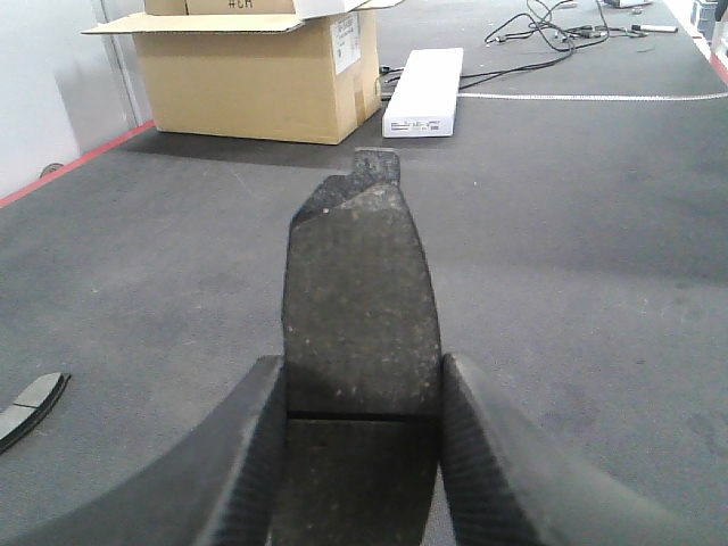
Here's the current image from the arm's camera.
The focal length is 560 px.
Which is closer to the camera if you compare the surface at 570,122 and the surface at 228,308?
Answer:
The surface at 228,308
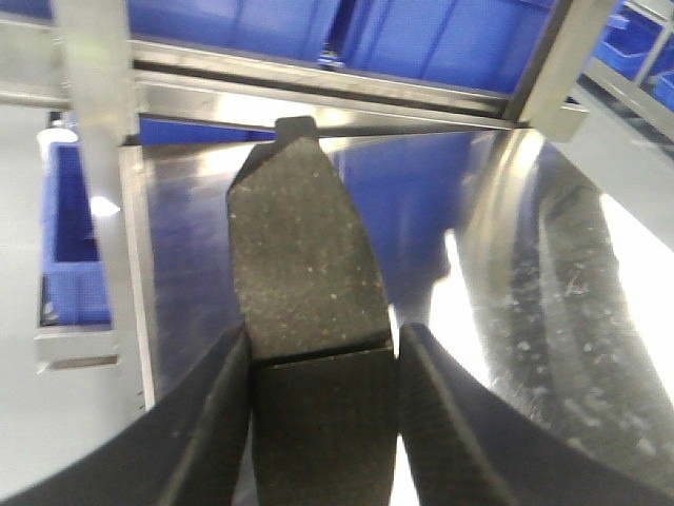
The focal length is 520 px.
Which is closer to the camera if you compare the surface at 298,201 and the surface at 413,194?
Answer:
The surface at 298,201
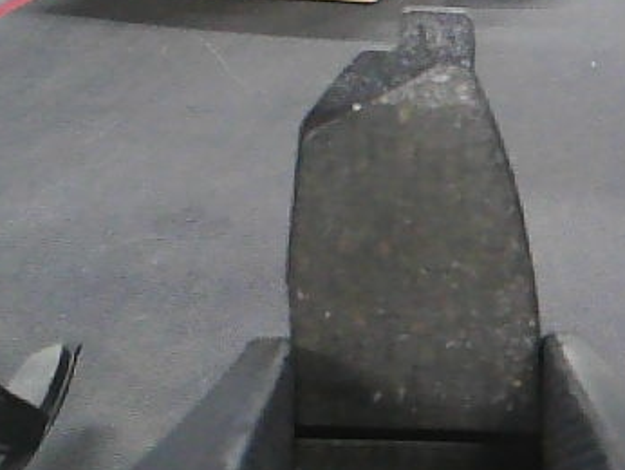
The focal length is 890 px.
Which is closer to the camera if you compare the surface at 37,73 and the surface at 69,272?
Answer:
The surface at 69,272
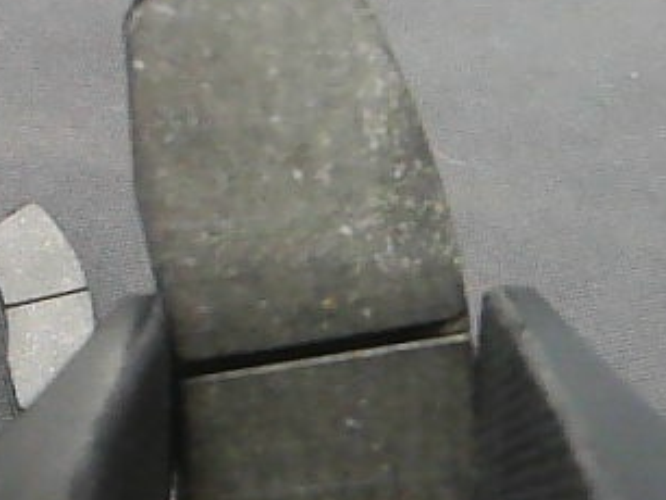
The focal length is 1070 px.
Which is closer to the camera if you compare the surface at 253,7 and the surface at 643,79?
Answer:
The surface at 253,7
